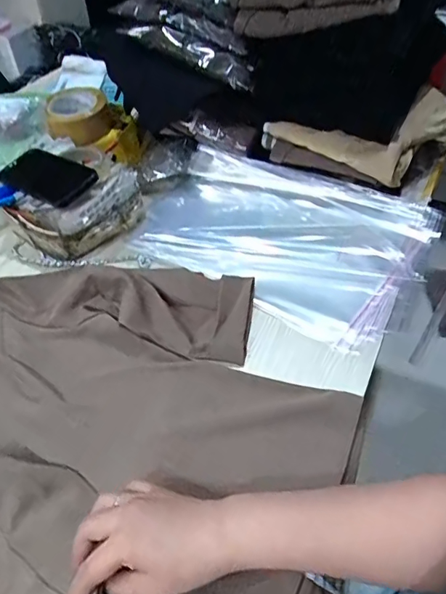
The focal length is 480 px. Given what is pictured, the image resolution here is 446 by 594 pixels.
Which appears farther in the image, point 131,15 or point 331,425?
point 131,15

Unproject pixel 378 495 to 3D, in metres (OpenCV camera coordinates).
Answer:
(0.124, 0.158, 0.379)

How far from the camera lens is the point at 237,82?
76.0 cm

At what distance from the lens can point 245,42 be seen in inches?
29.36

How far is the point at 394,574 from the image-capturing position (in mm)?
360

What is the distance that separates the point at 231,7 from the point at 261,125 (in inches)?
7.29

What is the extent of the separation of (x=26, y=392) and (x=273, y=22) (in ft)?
2.167

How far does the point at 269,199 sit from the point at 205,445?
47.5 centimetres

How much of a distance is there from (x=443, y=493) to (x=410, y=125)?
672mm

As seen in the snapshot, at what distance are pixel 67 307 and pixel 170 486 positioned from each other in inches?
11.55

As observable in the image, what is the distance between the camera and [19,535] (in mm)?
438

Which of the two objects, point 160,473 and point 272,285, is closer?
point 160,473

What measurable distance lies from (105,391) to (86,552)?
0.611 feet

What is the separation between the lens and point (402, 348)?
146.6cm

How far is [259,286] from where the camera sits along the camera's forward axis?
679 mm

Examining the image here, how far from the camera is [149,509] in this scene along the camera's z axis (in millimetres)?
379

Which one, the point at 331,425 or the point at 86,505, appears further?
the point at 331,425

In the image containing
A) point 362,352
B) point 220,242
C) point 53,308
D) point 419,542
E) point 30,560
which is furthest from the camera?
point 220,242

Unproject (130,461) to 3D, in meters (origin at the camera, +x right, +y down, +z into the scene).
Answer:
(-0.096, 0.171, 0.494)

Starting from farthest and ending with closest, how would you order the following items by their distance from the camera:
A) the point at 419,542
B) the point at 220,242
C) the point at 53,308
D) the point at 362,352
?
the point at 220,242 > the point at 53,308 > the point at 362,352 > the point at 419,542

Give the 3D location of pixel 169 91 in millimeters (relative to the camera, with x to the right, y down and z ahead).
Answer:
(-95, -368, 849)

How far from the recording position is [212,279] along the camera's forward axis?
2.306ft

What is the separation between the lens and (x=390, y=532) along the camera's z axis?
36.2 centimetres
